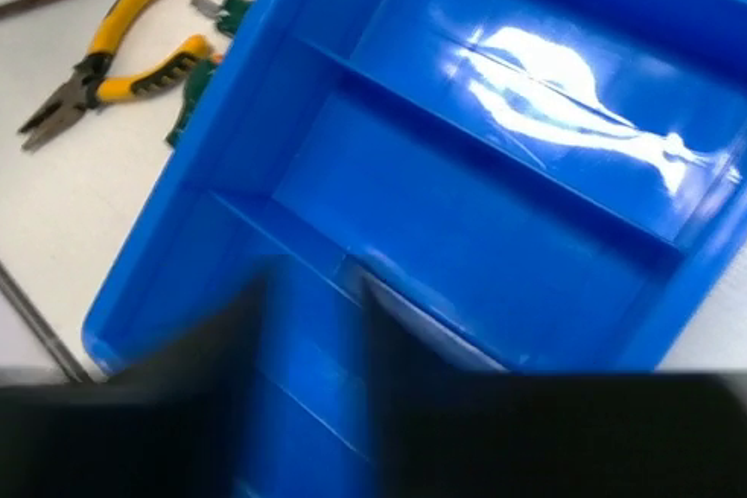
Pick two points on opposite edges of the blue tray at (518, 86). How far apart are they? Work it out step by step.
Physical size ≈ 19.7 cm
Edge pixels: (246, 22), (713, 281)
Apparent size = sqrt((713 - 246)^2 + (281 - 22)^2) = 534 px
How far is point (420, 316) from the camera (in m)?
0.289
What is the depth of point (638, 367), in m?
0.184
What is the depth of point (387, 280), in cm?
30.3
